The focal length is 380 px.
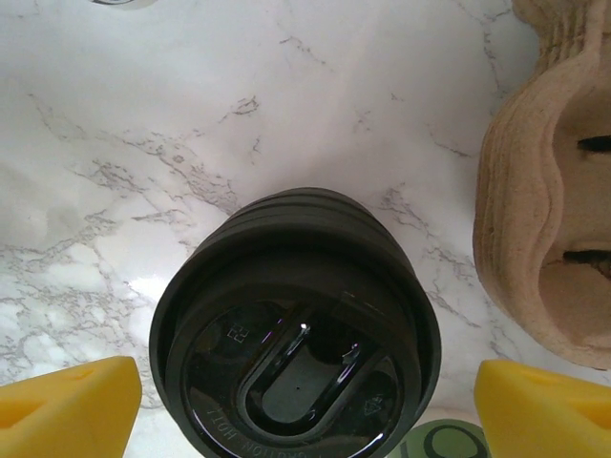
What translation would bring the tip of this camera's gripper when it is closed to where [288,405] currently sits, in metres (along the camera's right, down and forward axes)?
(-0.005, 0.012, 0.010)

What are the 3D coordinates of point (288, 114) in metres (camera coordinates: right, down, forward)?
(-0.008, -0.058, 0.186)

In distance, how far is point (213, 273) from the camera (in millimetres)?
107

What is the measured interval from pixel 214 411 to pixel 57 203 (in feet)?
0.531

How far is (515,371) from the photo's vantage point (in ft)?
0.266

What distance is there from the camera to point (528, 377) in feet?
0.258

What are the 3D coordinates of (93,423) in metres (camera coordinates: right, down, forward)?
(-0.043, 0.039, 0.075)

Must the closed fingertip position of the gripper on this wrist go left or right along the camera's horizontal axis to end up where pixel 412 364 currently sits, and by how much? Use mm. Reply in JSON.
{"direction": "right", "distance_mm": 27}

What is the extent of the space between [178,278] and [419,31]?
15.5 centimetres

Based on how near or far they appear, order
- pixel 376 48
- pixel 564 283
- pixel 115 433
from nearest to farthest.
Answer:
pixel 115 433, pixel 564 283, pixel 376 48

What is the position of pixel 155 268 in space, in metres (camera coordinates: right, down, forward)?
(-0.082, 0.020, 0.206)

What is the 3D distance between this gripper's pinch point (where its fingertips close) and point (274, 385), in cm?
1.3

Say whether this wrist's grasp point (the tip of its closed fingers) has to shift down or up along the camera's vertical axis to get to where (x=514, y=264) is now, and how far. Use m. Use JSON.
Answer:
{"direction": "up", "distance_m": 0.025}

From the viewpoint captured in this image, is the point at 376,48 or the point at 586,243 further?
the point at 376,48

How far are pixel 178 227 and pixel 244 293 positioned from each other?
0.119 meters

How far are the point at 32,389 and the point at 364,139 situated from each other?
6.26 inches

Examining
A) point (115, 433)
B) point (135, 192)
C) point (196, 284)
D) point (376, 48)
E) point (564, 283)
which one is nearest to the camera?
point (115, 433)

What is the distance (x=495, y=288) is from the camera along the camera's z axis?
0.130 m

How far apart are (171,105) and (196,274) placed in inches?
4.70

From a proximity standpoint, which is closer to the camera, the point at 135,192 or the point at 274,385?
the point at 274,385

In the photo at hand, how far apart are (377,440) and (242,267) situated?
0.208 feet

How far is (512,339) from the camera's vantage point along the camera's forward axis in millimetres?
195

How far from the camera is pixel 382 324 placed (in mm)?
91

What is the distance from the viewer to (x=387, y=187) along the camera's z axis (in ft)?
0.616

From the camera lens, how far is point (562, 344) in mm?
122

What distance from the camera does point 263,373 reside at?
3.96 inches
